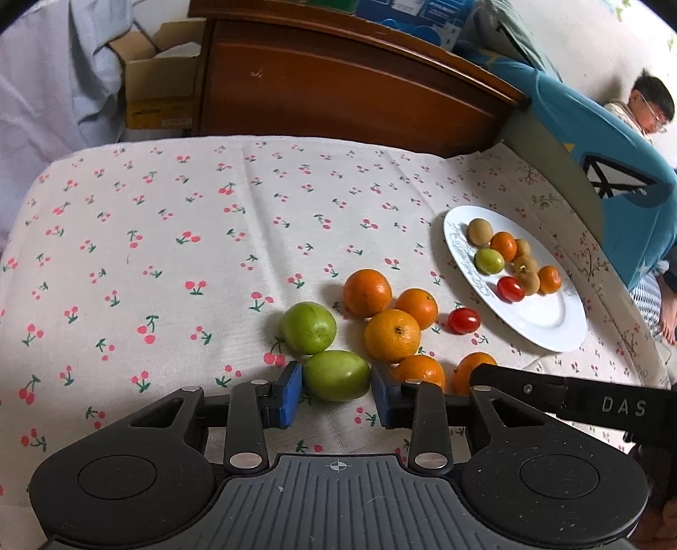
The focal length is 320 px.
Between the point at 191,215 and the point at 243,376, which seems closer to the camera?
the point at 243,376

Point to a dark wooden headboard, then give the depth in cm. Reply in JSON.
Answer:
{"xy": [339, 84], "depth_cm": 33.4}

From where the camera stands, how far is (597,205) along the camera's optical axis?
0.935 feet

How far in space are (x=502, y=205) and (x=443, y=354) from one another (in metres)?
0.292

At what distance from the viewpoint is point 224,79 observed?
29.5 centimetres

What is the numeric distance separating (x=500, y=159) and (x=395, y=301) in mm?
354

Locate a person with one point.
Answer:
[648, 105]

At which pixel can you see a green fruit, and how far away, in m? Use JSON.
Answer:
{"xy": [336, 375], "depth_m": 0.142}

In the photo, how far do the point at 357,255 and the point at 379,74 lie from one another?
0.857 ft

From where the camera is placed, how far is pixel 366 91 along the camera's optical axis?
34.8cm

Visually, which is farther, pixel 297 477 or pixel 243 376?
pixel 243 376

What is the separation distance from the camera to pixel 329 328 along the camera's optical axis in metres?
0.169

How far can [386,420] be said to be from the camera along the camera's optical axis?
10.4 cm

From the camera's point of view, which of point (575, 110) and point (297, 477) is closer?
point (297, 477)

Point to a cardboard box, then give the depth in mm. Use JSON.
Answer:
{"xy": [157, 92], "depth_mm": 365}

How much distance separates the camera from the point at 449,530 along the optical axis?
40mm

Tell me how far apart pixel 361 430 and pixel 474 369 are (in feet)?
0.243

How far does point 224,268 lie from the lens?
0.654 ft

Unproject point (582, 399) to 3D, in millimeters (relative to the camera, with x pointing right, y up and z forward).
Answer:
(99, -44, 96)

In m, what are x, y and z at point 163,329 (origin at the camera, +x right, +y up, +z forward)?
(-0.101, -0.021, 0.160)

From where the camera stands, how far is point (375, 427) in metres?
0.162
